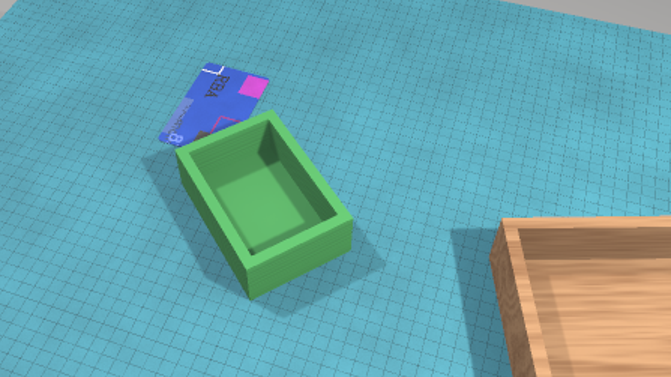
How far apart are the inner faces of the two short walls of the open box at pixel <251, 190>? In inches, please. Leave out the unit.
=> 3.6
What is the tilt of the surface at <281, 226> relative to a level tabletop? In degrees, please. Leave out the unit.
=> 0
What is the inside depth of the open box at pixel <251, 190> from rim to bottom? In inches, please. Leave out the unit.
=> 1.2
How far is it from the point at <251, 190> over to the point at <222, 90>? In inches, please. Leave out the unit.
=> 4.0
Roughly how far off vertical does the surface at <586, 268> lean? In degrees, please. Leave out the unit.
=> 89
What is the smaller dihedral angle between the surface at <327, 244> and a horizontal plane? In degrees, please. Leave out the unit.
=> 90
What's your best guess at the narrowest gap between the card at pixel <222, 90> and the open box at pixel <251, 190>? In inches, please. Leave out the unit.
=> 0.2
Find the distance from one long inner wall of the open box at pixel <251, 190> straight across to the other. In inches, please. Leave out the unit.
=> 2.3
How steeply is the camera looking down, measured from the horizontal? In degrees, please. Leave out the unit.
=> 53
